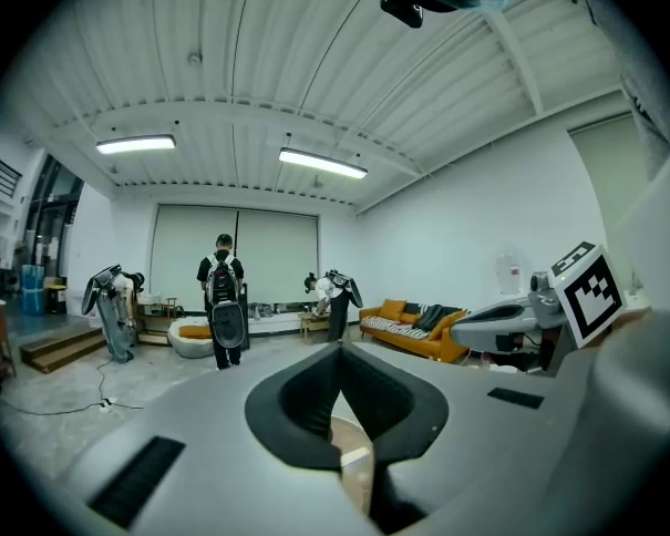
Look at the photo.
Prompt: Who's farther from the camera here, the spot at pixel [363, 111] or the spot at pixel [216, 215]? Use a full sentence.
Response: Of the spot at pixel [363, 111] and the spot at pixel [216, 215], the more distant from the viewpoint is the spot at pixel [216, 215].

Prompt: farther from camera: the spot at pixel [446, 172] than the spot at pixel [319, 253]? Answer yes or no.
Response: no

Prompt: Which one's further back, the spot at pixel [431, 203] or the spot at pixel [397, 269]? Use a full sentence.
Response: Of the spot at pixel [431, 203] and the spot at pixel [397, 269], the one with the larger depth is the spot at pixel [397, 269].

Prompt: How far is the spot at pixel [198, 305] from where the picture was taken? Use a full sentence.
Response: The image puts the spot at pixel [198, 305] at a depth of 2.92 metres.

